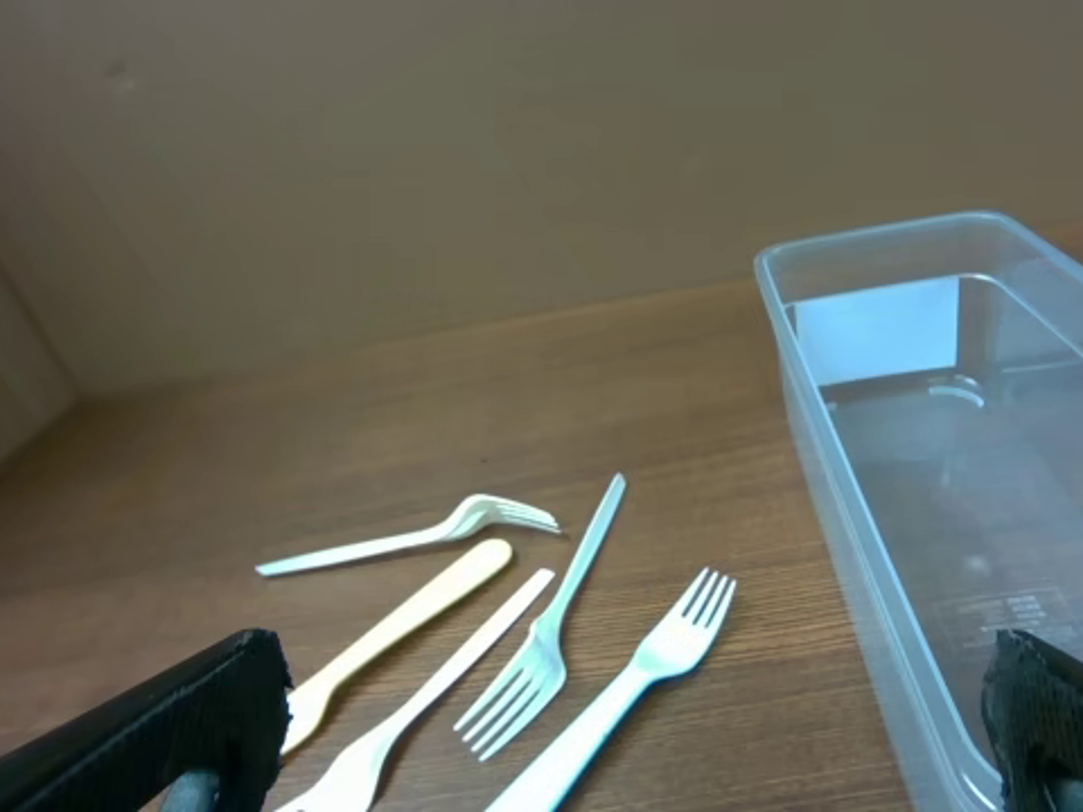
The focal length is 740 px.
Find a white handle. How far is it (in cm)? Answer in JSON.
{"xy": [486, 560], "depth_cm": 36.7}
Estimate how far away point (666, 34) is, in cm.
51.0
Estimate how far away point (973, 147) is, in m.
0.556
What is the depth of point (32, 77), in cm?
51.6
